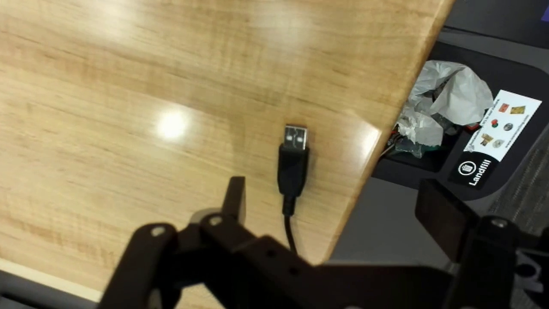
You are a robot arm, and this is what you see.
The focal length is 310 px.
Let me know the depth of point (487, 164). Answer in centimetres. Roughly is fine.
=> 64
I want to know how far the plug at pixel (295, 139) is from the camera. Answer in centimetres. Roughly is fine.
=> 17
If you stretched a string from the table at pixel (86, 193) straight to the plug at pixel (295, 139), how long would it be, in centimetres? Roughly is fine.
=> 16
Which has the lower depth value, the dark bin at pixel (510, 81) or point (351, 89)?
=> point (351, 89)
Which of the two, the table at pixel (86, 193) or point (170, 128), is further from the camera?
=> table at pixel (86, 193)
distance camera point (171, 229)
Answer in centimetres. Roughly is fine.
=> 11
